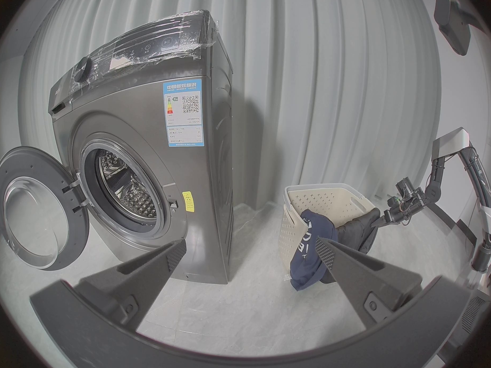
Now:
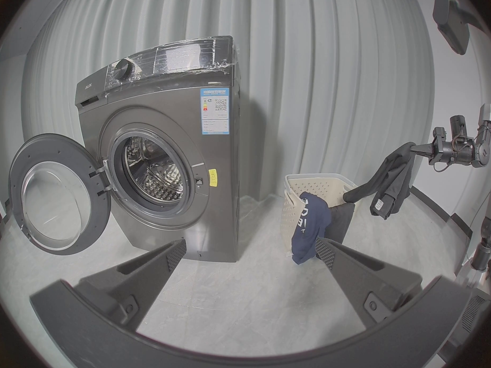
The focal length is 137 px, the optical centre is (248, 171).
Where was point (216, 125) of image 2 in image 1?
[186, 134]
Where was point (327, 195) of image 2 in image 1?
[332, 206]
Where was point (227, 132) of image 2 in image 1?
[200, 142]
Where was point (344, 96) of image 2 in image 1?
[350, 95]
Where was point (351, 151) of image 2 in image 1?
[356, 156]
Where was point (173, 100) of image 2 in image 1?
[132, 102]
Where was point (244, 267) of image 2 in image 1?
[236, 289]
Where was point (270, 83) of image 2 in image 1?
[267, 79]
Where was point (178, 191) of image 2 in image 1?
hidden
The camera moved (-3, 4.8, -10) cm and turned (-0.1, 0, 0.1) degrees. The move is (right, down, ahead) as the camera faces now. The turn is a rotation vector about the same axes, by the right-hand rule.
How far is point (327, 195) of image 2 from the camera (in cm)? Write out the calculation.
Same point in image 1: (332, 206)
Lens distortion: too large to triangulate
Depth by eye ≈ 78.7 cm
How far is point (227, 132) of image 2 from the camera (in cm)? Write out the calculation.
Same point in image 1: (200, 142)
Lens distortion: small
With the camera's turn undone = (200, 142) rotated by (0.1, 0, -0.1) degrees = (200, 142)
Disparity in x = 200 - 227 = -27 px
Pixels from centre = 200 - 248 = -48 px
Depth = (focal length × move right - pixels from centre × move ahead) / disparity = (137 × (-3) - (-48) × (-10)) / (-27) = (-411 - 480) / (-27) = -891 / (-27) = 33.0 cm
